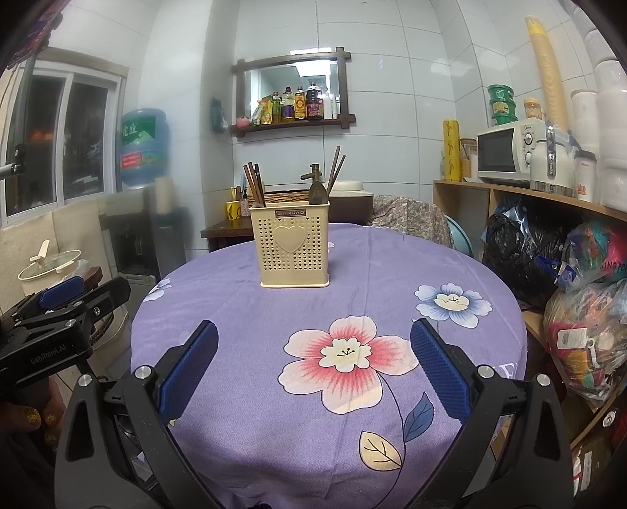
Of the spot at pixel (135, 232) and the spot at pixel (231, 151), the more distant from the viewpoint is the spot at pixel (231, 151).
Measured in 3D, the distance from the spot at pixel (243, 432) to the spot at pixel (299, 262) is 309 millimetres.
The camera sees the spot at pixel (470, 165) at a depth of 1018 millimetres.
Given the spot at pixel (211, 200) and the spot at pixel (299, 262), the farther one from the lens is the spot at pixel (211, 200).
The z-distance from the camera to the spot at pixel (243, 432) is 165 millimetres.
